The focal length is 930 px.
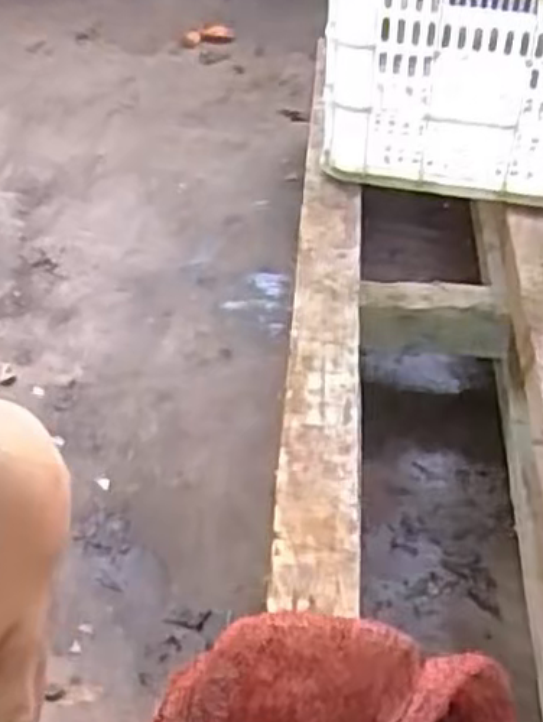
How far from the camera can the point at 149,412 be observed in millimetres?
1037

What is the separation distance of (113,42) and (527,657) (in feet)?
4.552

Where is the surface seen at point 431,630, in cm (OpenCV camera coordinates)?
(14.6, 24.7, 86.0)

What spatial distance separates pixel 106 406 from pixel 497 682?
0.539m

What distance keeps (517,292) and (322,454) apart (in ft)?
1.071

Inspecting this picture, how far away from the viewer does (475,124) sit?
3.473 ft

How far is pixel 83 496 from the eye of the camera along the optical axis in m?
0.943

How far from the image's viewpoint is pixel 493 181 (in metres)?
1.126

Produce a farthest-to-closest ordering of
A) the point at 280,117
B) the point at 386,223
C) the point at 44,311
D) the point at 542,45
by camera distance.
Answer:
the point at 280,117, the point at 386,223, the point at 44,311, the point at 542,45

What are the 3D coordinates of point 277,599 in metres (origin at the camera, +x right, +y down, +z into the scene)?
(0.005, 0.178, 0.700)

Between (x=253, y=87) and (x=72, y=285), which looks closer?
(x=72, y=285)

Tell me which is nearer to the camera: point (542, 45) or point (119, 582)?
point (119, 582)

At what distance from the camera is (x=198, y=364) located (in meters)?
1.107

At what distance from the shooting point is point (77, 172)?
4.571 ft

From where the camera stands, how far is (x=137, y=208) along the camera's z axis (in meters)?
1.293

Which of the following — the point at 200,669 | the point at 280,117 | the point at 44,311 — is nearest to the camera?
the point at 200,669

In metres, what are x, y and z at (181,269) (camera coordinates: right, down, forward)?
(-0.120, -0.122, 1.240)

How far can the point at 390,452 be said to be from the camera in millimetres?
1011

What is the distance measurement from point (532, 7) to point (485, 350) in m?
0.366

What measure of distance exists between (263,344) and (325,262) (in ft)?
0.520

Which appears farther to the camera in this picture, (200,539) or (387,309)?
(387,309)

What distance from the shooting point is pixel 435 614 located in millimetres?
869

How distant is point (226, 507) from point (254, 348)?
23.1cm
